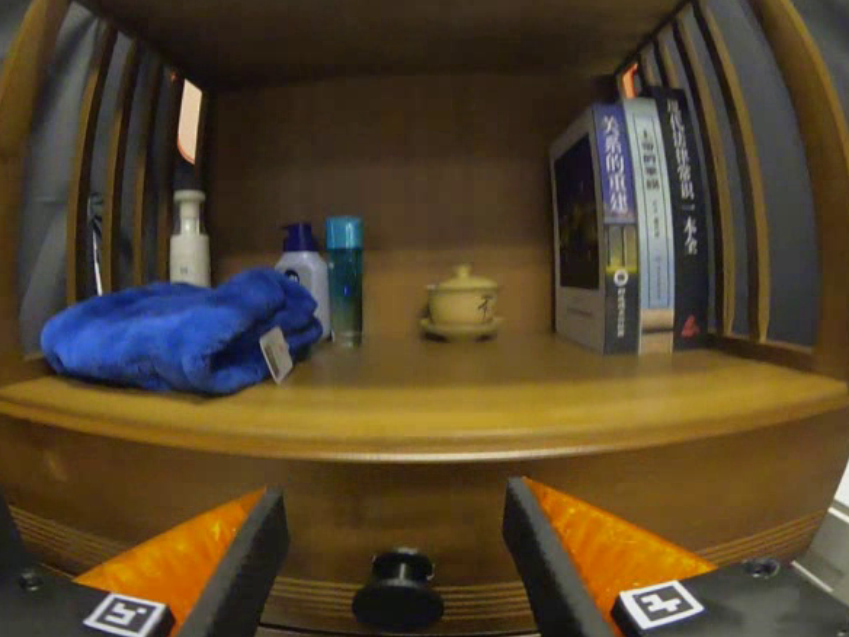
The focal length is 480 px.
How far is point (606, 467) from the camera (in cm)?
19.5
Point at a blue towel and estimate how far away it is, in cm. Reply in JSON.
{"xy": [178, 330], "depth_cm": 26.5}
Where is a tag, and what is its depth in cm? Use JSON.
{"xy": [276, 354], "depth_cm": 33.9}
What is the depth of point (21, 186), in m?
0.26
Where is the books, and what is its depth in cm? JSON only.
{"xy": [636, 227], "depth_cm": 37.1}
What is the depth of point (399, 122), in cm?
57.6
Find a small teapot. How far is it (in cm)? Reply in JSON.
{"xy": [461, 303], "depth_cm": 48.1}
